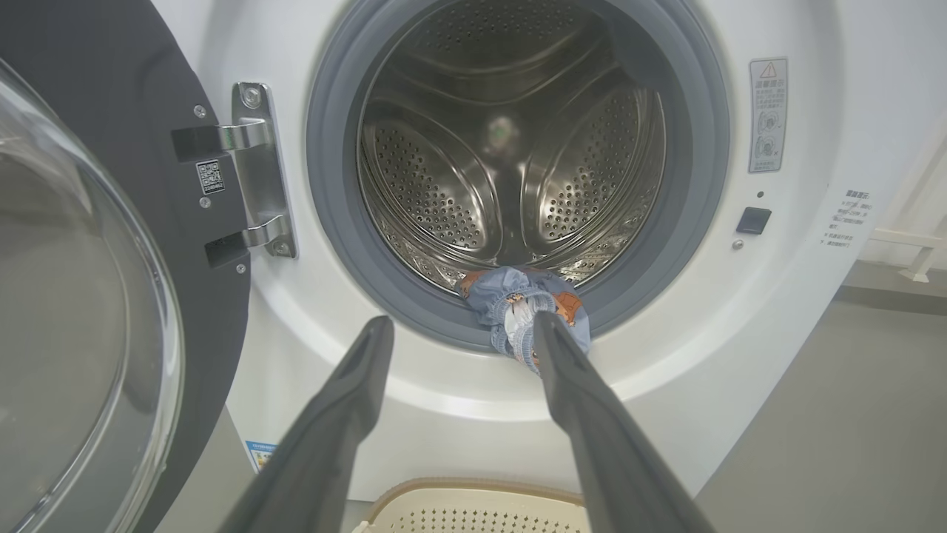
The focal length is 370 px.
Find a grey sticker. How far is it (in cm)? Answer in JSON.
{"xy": [767, 69], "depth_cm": 24.5}
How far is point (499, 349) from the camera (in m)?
0.35
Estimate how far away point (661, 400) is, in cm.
38.6
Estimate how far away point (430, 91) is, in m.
0.57
